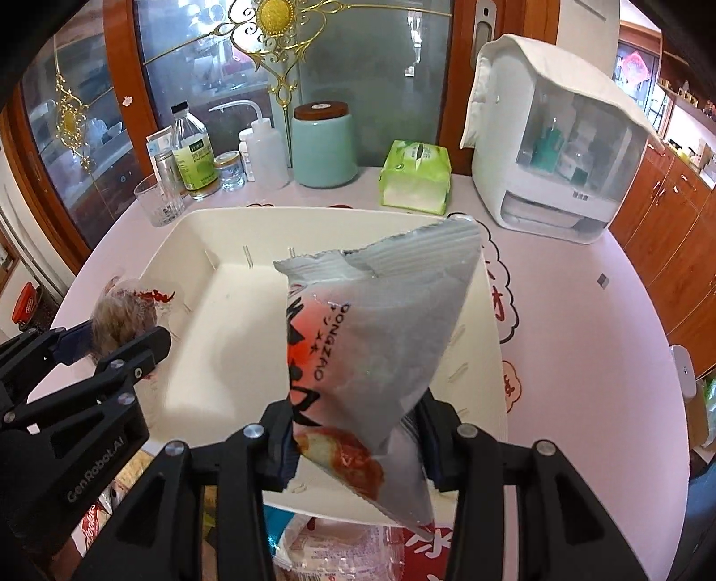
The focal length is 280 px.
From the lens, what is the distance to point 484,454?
63mm

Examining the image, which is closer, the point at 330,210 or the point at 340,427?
the point at 340,427

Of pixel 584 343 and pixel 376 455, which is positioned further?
pixel 584 343

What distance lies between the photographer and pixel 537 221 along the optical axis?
0.35 meters

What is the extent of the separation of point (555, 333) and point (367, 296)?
0.30 metres

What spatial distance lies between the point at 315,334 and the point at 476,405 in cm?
15.1

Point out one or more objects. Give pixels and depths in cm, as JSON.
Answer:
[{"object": "cream bin", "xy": [197, 232], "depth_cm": 27.3}]

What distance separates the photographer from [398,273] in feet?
0.24

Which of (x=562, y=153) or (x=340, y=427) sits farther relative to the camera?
(x=562, y=153)

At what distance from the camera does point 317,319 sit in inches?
2.90

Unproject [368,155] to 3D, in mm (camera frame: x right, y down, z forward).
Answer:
(20, -307, 492)

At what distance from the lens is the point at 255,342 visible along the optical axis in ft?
0.86

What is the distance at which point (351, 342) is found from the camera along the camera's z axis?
0.07 metres

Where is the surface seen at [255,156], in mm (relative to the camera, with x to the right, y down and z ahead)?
(-172, -251, 379)

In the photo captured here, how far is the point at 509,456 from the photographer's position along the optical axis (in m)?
0.07

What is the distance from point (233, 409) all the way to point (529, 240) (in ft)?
1.49

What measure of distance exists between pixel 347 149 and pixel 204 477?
44.3 centimetres

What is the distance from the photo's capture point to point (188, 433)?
0.20 metres
